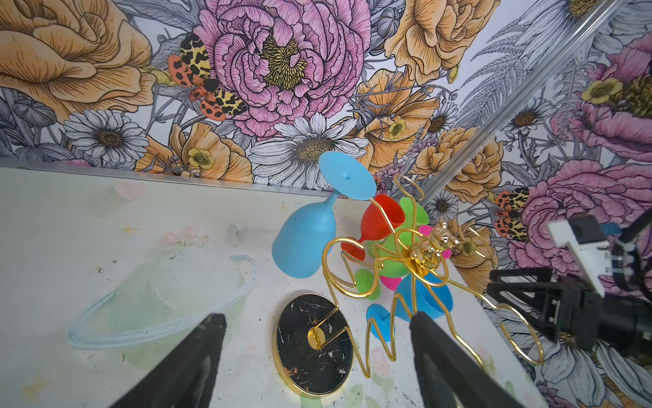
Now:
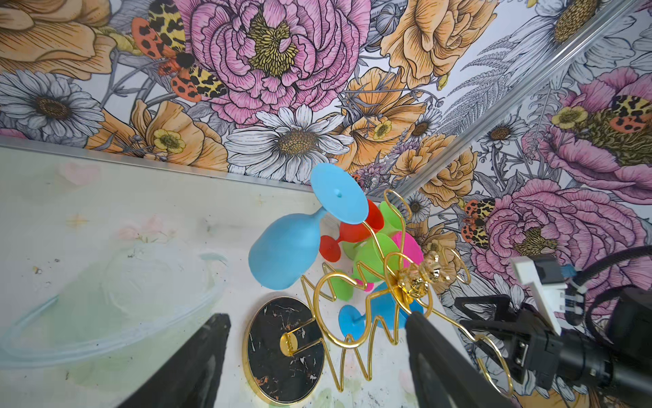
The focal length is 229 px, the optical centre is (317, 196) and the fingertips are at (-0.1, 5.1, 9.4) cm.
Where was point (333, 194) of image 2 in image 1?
[342, 177]
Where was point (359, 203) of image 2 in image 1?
[367, 184]
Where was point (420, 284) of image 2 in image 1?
[432, 254]
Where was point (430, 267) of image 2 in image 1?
[439, 234]
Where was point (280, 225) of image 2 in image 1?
[297, 215]
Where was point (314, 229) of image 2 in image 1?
[328, 213]
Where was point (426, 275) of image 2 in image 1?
[436, 243]
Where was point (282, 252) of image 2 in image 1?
[300, 239]
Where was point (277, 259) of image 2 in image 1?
[296, 246]
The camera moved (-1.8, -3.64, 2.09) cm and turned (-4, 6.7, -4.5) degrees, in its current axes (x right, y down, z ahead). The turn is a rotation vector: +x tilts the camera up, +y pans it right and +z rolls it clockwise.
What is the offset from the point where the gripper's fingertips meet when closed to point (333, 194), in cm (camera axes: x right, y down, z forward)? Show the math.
Same point in image 1: (342, 177)
Lens distortion: small
With the camera's turn undone = (342, 177) rotated by (4, -6.7, 4.5) degrees = (317, 162)
Disparity in y = 162 - 194 = -32 px
Pixels from centre = 162 - 196 = -34 px
Depth = (focal length * move down - pixels from centre * move ahead) / disparity = (229 * (-3.64) - (-34) * 2.09) / (-32) = (-833.56 - (-71.06)) / (-32) = -762.5 / (-32) = 23.8 cm
Right of the camera = (x - centre x) * depth / focal length = (333 - 317) * 23.8 / 229 = 1.7 cm
Down from the camera = (y - centre y) * depth / focal length = (194 - 196) * 23.8 / 229 = -0.2 cm
Offset = (right, down, depth) - fingertips = (1.7, -0.2, 23.8) - (-0.1, 5.1, 9.4) = (1.8, -5.3, 14.4) cm
Is that point where the fingertips would close? no
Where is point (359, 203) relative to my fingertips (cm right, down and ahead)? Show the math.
Same point in image 1: (367, 184)
Lens distortion: small
With the camera's turn undone = (367, 184) rotated by (4, -6.7, 4.5) degrees = (341, 171)
Disparity in y = 171 - 203 = -32 px
Pixels from centre = 171 - 196 = -25 px
Depth = (focal length * move down - pixels from centre * move ahead) / disparity = (229 * (-3.64) - (-25) * 2.09) / (-32) = (-833.56 - (-52.25)) / (-32) = -781.31 / (-32) = 24.4 cm
Right of the camera = (x - centre x) * depth / focal length = (359 - 317) * 24.4 / 229 = 4.5 cm
Down from the camera = (y - centre y) * depth / focal length = (203 - 196) * 24.4 / 229 = 0.7 cm
Offset = (right, down, depth) - fingertips = (4.5, 0.7, 24.4) - (-0.1, 5.1, 9.4) = (4.6, -4.4, 15.0) cm
Is that point where the fingertips would close? no
